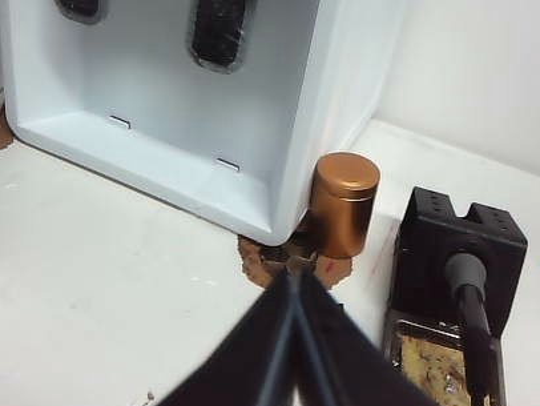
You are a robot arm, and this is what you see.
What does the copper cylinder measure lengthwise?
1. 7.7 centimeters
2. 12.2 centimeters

1.

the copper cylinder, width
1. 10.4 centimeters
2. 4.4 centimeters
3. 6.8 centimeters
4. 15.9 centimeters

2.

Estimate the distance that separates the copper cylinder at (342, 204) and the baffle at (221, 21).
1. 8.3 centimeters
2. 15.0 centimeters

2.

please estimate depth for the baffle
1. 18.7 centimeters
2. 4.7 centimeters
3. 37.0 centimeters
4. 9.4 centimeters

3.

